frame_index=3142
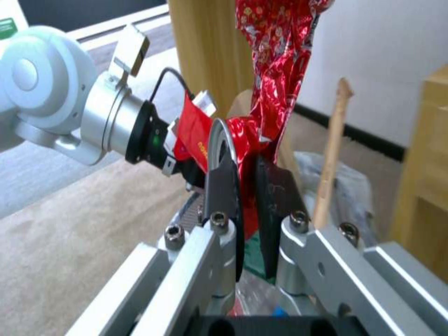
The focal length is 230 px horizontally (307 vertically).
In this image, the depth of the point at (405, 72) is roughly 83 cm.
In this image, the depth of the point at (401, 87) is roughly 86 cm.
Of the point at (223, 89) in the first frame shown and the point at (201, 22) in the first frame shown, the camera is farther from the point at (223, 89) in the first frame shown.
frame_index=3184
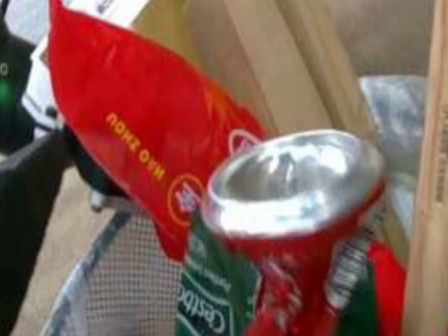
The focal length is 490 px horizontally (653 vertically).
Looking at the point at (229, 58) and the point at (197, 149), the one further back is the point at (229, 58).
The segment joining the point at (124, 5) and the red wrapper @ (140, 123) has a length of 7 cm.
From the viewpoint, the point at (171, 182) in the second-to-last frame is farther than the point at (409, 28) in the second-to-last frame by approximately 41 cm.
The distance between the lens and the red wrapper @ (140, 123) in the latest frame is 21 cm.
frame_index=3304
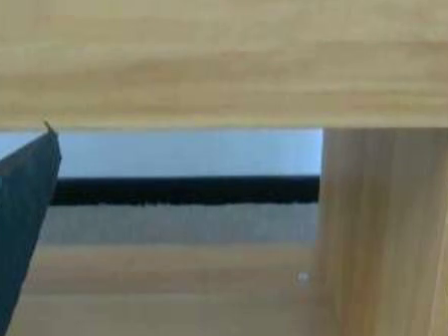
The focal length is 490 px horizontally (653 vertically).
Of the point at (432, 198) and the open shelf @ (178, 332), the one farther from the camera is the open shelf @ (178, 332).
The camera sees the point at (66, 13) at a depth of 26 cm.
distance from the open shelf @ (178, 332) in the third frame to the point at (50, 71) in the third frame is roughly 44 cm
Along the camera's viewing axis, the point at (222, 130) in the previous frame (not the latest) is 22 cm out.
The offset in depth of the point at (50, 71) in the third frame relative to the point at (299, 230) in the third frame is -77 cm.
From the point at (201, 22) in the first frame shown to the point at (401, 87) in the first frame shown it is 77 cm.
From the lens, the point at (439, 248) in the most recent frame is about 35 cm away.
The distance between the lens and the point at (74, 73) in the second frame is 21 cm.
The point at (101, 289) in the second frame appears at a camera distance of 27 cm.
